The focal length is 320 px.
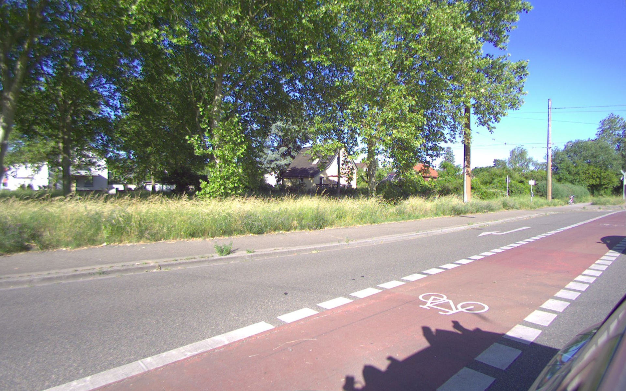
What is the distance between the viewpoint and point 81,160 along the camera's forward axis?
46.6m

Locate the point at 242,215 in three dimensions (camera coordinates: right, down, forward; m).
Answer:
(-2.09, 0.71, 10.10)

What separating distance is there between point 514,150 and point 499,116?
65738 millimetres

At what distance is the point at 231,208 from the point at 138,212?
2625mm

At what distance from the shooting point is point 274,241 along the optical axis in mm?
8795

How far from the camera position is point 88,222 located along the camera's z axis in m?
8.31

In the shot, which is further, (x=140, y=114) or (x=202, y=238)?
(x=140, y=114)

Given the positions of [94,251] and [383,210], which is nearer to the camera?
[94,251]

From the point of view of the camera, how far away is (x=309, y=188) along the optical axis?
43607 millimetres

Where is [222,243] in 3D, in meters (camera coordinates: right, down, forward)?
(-2.24, 1.29, 8.40)

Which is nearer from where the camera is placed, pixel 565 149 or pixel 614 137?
pixel 565 149

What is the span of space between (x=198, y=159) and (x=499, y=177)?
3961cm

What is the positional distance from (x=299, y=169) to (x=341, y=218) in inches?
1468

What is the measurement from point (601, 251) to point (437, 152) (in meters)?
12.9

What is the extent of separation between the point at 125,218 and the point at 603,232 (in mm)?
16113

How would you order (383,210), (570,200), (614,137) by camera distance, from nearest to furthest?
(383,210), (570,200), (614,137)

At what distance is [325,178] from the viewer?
46846 mm

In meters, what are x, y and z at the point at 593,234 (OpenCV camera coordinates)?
(9.94, 1.42, 11.28)

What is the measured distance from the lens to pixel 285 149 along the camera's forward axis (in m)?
55.8

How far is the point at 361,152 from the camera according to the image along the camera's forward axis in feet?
51.7

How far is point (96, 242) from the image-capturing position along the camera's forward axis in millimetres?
8027

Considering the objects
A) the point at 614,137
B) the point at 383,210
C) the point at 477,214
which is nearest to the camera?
the point at 383,210

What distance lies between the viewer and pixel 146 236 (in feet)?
28.5
